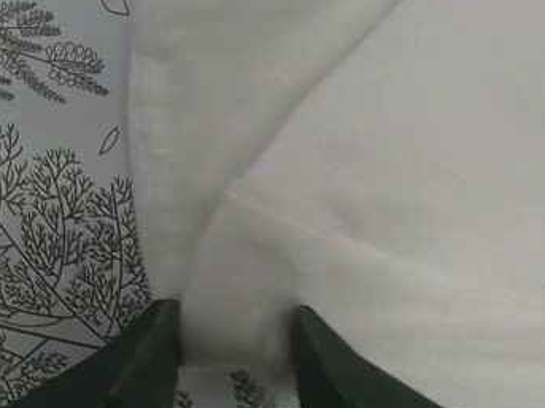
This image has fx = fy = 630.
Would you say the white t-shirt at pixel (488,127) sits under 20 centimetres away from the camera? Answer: Yes
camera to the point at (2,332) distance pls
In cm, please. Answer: 15.4 centimetres
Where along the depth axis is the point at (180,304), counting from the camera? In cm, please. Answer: 15.2 centimetres
